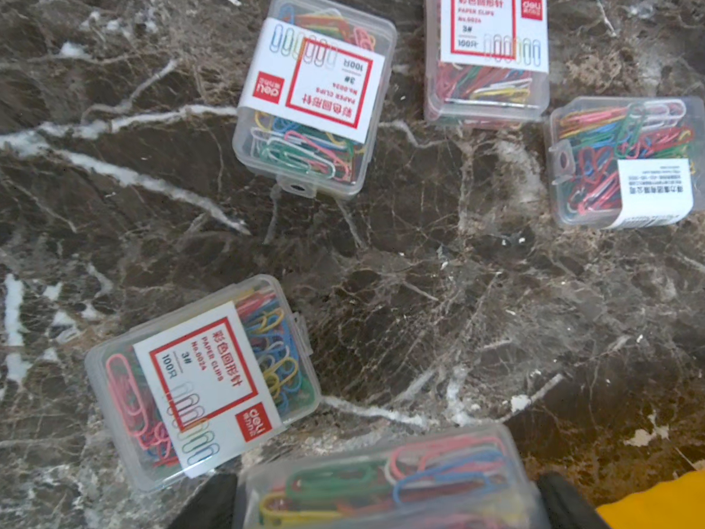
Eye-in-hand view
The point at (694, 281) lies at roughly 189 mm from the camera.
The point at (505, 326) lies at roughly 179 mm from the camera.
The depth of the point at (270, 164) is 161 mm.
The estimated depth of the point at (156, 320) from the camera is 147 mm.
The depth of the point at (133, 187) is 174 mm.
The distance from the camera to the point at (512, 481) is 80 mm.
The point at (694, 281) and the point at (156, 320) are 247 mm apart.
